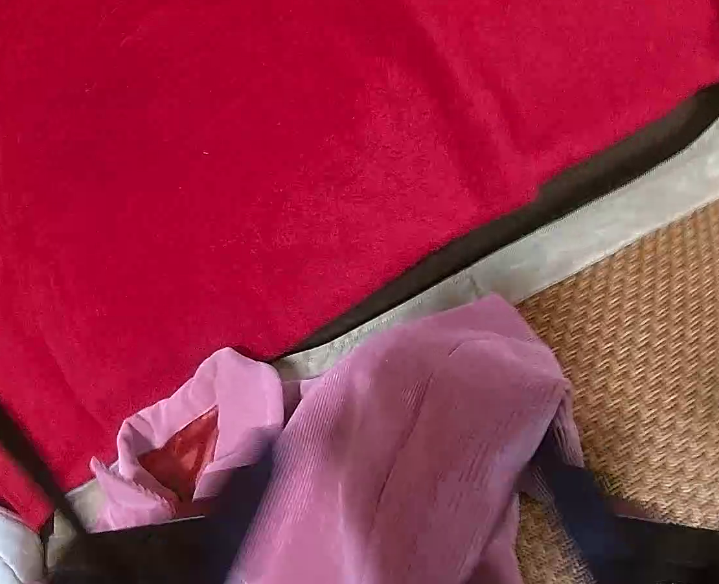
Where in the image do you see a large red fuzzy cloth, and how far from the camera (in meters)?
(276, 139), 0.253 meters

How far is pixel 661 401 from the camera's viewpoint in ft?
0.506

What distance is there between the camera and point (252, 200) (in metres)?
0.271

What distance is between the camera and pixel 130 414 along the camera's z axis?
35.2 cm

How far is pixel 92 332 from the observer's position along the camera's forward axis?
0.329 m

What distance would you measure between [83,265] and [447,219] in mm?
324

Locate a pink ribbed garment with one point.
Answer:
(407,463)

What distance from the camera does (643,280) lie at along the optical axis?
19.2 centimetres

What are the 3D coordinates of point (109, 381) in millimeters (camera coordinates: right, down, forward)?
(-259, 84, 343)

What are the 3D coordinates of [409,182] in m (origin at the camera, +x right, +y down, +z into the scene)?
(0.031, -0.071, 0.250)

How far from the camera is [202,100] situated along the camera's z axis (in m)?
0.250

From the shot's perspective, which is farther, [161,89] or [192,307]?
[192,307]

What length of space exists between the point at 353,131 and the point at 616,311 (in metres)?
0.196

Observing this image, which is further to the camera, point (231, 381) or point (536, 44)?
point (231, 381)

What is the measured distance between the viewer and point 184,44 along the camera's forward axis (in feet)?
0.772

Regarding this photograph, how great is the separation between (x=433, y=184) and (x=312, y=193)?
0.264 ft

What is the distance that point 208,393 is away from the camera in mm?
300

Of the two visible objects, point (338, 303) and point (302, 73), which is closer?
point (302, 73)

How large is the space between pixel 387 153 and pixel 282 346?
164mm
